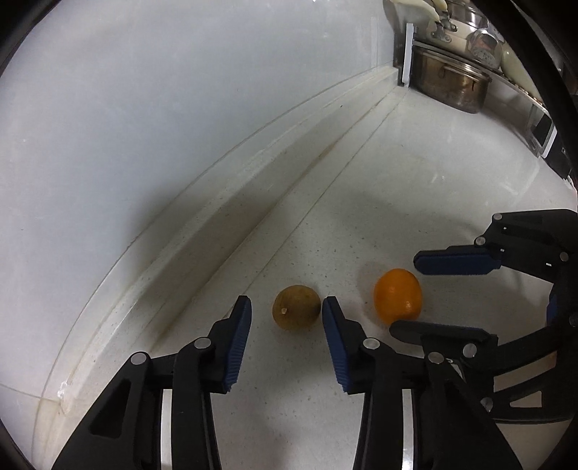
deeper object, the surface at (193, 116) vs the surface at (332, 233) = The surface at (332, 233)
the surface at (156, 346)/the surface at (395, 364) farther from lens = The surface at (156, 346)
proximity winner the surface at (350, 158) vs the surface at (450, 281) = The surface at (450, 281)
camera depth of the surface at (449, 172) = 19 centimetres
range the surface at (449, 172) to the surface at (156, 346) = 33 centimetres
